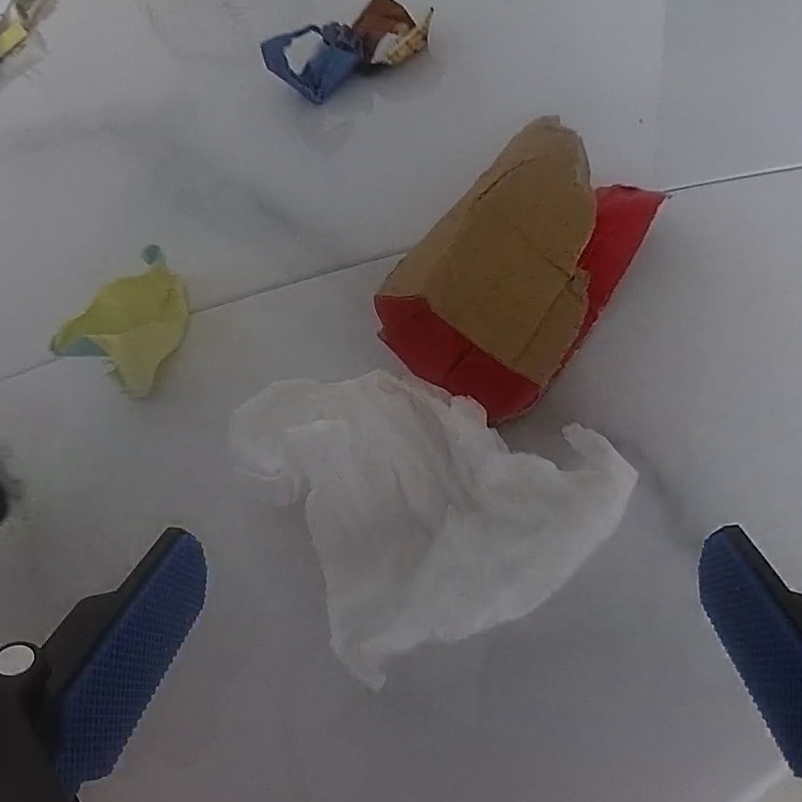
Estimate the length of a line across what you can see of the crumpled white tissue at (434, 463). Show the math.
Physical span ≈ 7.5 cm
Edge pixels: (387, 371), (515, 620)
Span in pixels = √((515 − 387)² + (620 − 371)²) = 280 px
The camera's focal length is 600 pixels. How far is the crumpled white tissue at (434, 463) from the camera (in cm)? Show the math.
Distance from the camera = focal length × physical span ÷ span in pixels = 600 × 7.5 ÷ 280 = 16.1 cm
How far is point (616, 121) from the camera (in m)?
0.236
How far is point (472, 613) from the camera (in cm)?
15.2
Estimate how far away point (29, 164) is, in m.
0.326
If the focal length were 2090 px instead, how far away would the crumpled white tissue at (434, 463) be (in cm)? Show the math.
Distance from the camera = focal length × physical span ÷ span in pixels = 2090 × 7.5 ÷ 280 = 56.0 cm
